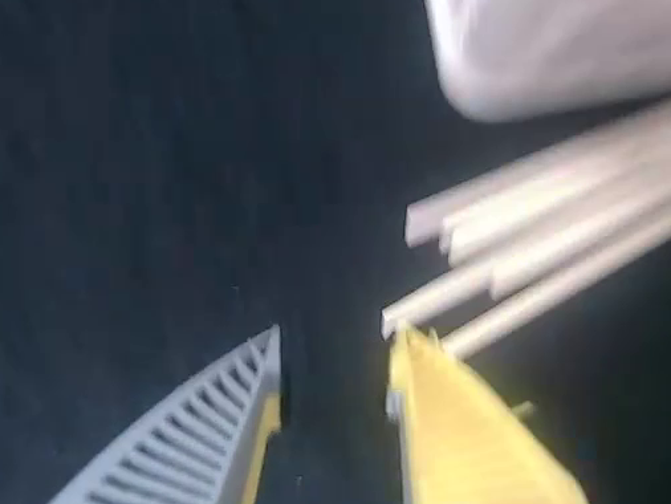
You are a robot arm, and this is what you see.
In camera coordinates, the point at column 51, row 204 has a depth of 221 mm.
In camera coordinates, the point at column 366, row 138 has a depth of 211 mm.
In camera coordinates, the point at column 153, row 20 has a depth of 217 mm.
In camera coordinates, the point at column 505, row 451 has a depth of 93 mm.
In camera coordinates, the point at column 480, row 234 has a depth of 207 mm.
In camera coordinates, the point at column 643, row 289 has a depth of 205 mm.
